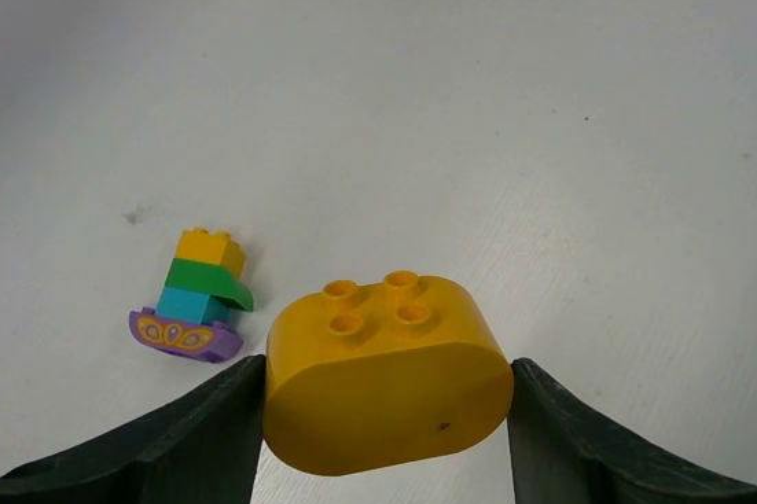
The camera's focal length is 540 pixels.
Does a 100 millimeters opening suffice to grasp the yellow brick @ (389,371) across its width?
yes
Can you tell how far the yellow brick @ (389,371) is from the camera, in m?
0.121
